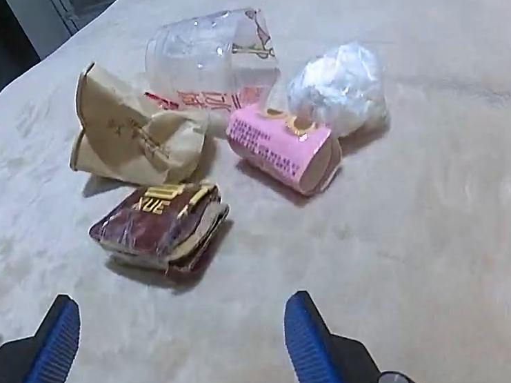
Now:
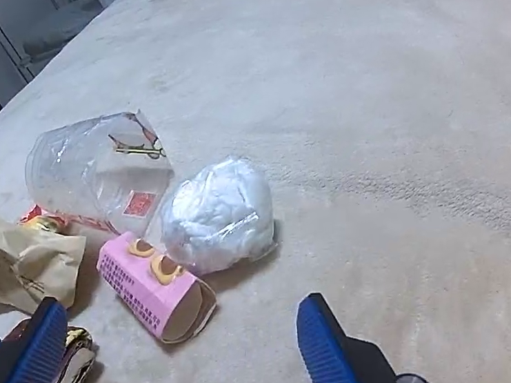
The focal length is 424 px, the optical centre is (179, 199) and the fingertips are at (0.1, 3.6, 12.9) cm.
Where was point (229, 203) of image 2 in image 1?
[355, 74]
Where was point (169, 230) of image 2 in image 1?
[299, 97]
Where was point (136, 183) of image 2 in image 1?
[245, 79]
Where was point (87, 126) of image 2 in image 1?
[212, 18]
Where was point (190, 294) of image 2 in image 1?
[325, 146]
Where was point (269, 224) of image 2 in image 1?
[382, 102]
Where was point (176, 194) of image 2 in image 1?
[305, 69]
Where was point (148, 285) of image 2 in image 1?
[285, 139]
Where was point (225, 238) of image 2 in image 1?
[352, 103]
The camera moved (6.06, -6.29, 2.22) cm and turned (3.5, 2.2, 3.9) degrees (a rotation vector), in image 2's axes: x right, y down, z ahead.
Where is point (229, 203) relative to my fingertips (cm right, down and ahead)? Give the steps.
Match in image 1: (355, 74)
Lens distortion: too large to triangulate
Depth ≈ 19.5 cm
Right of the camera = (x - centre x) × depth / focal length = (229 - 179) × 19.5 / 424 = 2.3 cm
Down from the camera = (y - centre y) × depth / focal length = (203 - 199) × 19.5 / 424 = 0.2 cm
From the fingertips = (right, down, depth) - fingertips = (2.3, 0.2, 19.5) - (0.1, 3.6, 12.9) = (2.2, -3.4, 6.6) cm
Between the fingers? no
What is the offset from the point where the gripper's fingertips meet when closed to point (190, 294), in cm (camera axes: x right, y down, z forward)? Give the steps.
Match in image 1: (325, 146)
Lens distortion: small
With the camera's turn undone = (325, 146) rotated by (-3.5, -2.2, -3.9) degrees = (303, 164)
Disparity in y = 164 - 294 = -130 px
Pixels from centre = 164 - 199 = -35 px
Depth = (focal length × move down - pixels from centre × move ahead) / disparity = (424 × (-6.29) - (-35) × 2.22) / (-130) = (-2666.96 - (-77.7)) / (-130) = -2589.26 / (-130) = 19.9 cm
Right of the camera = (x - centre x) × depth / focal length = (190 - 179) × 19.9 / 424 = 0.5 cm
Down from the camera = (y - centre y) × depth / focal length = (294 - 199) × 19.9 / 424 = 4.5 cm
From the fingertips = (right, down, depth) - fingertips = (0.5, 4.5, 19.9) - (0.1, 3.6, 12.9) = (0.4, 0.9, 7.0) cm
Between the fingers? no
